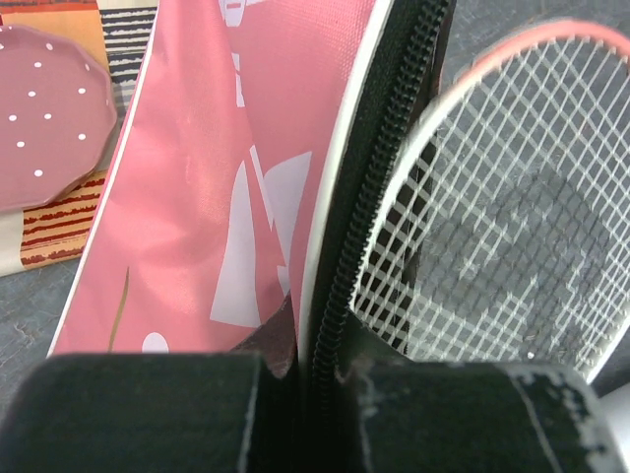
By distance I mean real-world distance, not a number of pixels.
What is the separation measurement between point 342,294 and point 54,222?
13.96 inches

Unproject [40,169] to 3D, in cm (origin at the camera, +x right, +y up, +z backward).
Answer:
(-25.1, 6.1, -34.3)

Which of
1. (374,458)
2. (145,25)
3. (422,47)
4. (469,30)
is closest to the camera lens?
(374,458)

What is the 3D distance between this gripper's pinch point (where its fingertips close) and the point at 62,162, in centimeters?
31.8

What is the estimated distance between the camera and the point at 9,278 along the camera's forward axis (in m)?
0.325

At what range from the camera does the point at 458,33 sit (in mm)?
500

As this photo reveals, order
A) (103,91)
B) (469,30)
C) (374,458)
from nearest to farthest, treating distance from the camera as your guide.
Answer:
(374,458) < (103,91) < (469,30)

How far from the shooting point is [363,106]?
7.3cm

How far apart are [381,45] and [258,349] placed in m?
0.065

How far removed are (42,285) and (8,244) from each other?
1.78 inches

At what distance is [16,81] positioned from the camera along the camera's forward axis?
36.7cm

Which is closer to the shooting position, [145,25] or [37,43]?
[37,43]

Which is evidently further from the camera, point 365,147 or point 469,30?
point 469,30

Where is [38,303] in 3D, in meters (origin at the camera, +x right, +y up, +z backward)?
(-0.239, -0.055, -0.324)

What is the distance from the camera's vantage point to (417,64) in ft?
0.236

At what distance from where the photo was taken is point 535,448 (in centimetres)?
3.0

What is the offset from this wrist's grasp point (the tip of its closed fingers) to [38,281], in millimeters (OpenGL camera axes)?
(-241, -19, -180)

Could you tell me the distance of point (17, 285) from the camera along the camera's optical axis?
1.066 feet

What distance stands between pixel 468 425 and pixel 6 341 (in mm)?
395

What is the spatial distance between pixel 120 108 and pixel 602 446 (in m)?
0.447

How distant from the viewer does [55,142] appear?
13.90 inches

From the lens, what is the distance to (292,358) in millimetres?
78

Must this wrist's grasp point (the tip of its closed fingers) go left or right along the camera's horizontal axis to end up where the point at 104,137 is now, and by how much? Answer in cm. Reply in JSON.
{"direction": "left", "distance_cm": 20.1}

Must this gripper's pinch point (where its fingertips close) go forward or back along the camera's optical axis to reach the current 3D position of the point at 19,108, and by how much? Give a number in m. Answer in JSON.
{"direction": "forward", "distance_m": 0.210}

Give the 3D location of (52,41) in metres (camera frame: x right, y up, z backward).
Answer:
(-0.268, 0.196, -0.382)

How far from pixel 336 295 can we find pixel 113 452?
55mm
